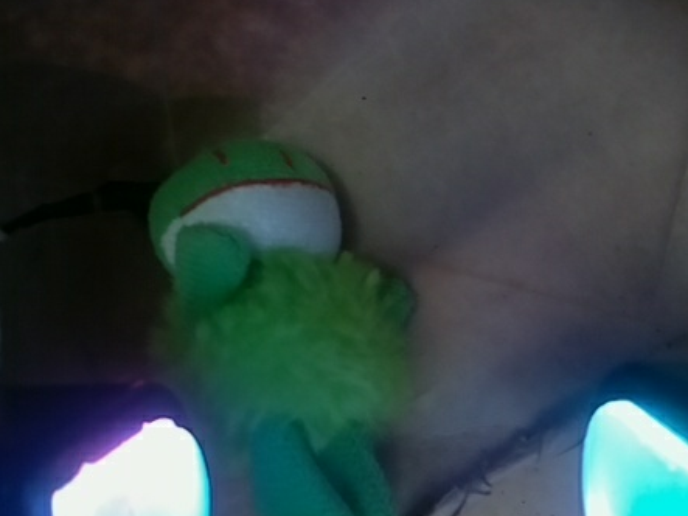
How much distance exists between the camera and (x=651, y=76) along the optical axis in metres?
0.085

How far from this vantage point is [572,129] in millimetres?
89

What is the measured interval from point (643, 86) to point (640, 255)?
0.030 metres

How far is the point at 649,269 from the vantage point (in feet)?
0.287

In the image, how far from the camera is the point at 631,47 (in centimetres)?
8.5

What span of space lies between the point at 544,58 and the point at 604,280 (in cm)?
4.2

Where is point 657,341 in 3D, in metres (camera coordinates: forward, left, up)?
(0.088, -0.056, -0.015)

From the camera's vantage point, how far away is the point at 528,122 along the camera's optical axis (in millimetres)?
91

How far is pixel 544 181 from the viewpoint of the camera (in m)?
0.091

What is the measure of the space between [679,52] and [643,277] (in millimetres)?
40

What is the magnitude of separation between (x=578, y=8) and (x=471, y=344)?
0.064 meters

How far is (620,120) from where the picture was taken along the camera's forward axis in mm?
87

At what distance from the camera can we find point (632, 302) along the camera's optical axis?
0.291 ft

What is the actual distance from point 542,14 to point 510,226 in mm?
39

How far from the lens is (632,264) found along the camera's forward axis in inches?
3.48

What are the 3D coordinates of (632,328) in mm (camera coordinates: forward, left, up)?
(89, -52, -13)

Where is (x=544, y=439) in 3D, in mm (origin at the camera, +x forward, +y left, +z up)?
(94, -37, -34)
